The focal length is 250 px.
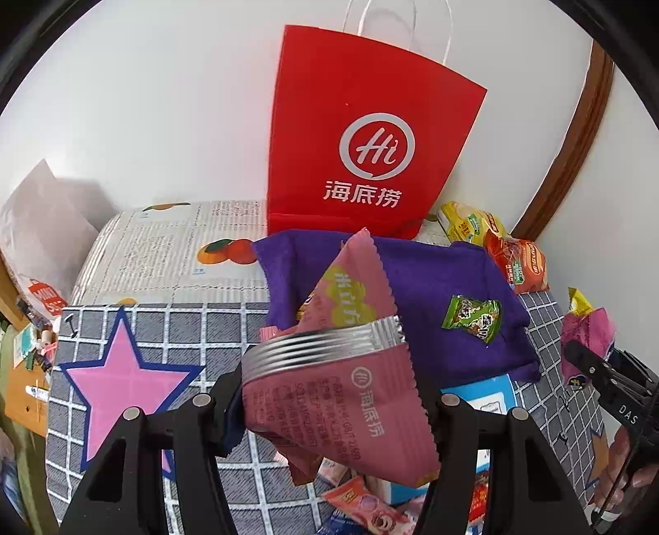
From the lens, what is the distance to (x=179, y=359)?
21.1 cm

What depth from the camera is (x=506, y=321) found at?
0.978 feet

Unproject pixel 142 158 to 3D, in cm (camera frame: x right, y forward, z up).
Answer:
(-28.2, 27.8, 19.7)

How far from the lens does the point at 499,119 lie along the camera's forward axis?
1.036 feet

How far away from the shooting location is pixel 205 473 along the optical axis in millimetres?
44

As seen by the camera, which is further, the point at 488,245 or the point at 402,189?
the point at 488,245

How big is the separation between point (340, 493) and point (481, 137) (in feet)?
1.867

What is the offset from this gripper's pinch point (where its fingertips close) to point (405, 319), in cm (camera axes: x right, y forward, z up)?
(9.7, 16.1, -0.5)

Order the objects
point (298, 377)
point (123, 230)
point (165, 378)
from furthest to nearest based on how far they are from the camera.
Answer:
point (123, 230), point (165, 378), point (298, 377)

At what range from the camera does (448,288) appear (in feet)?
1.103

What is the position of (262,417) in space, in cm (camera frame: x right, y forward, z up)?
(-1.8, 6.6, -3.9)

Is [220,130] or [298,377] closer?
[298,377]

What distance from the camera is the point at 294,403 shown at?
6.5cm

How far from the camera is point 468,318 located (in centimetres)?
27.6

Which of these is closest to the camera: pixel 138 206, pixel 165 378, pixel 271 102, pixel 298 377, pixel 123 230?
pixel 298 377

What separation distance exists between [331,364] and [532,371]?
0.341 meters

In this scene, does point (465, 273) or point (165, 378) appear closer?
point (165, 378)

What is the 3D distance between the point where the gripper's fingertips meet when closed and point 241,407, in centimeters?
6.1

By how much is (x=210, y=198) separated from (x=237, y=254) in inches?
5.45

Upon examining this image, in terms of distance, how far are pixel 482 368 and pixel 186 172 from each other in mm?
506

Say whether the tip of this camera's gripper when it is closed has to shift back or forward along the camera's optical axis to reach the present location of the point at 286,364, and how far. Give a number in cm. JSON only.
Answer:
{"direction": "back", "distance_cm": 6.1}

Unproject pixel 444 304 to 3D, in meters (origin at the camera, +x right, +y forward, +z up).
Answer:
(0.162, 0.318, -0.025)

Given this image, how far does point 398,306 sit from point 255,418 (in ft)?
0.854

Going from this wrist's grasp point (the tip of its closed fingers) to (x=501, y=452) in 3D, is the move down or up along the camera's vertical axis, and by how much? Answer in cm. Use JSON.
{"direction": "down", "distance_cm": 1.8}

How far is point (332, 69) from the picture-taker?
16.2cm

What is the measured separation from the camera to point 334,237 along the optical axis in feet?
1.015

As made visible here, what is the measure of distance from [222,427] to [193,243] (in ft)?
0.999
